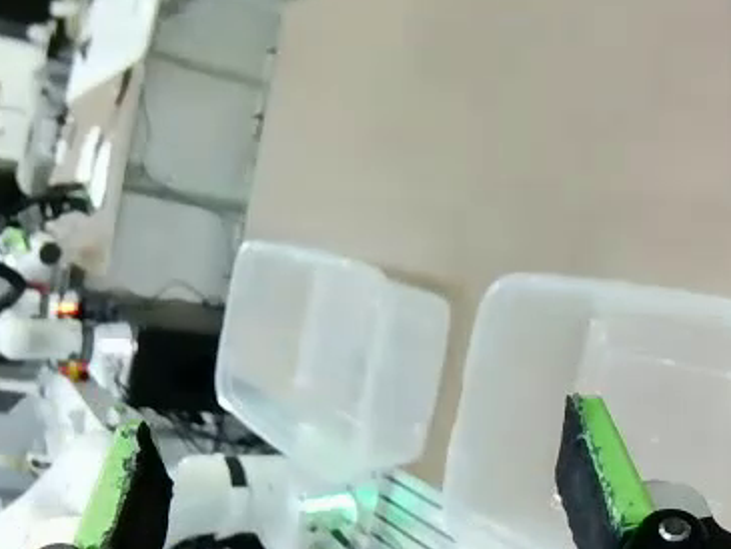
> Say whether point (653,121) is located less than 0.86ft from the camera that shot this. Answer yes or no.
no
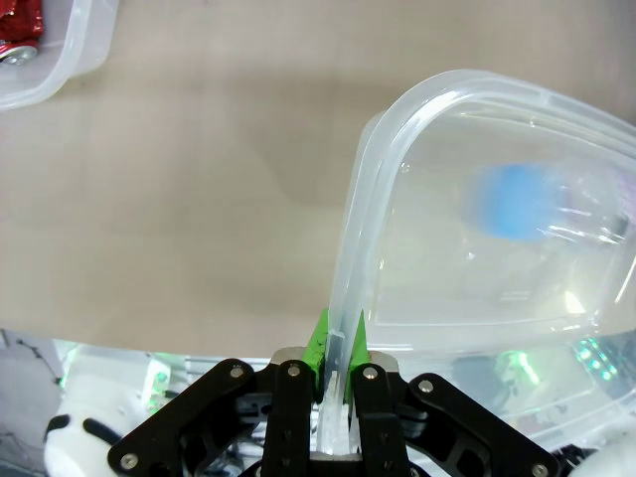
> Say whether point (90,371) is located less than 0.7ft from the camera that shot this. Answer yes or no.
no
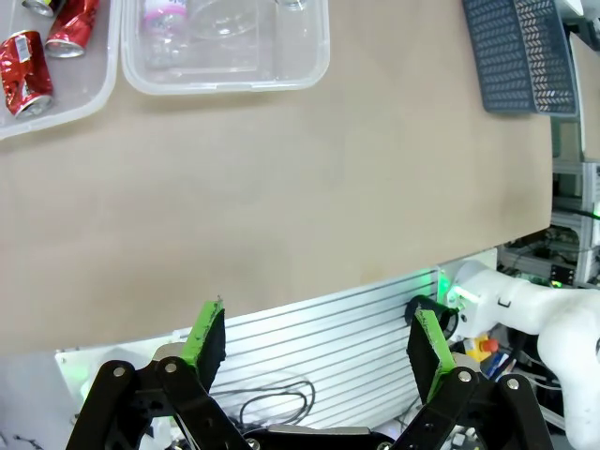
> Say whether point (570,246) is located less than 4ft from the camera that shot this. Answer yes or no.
no
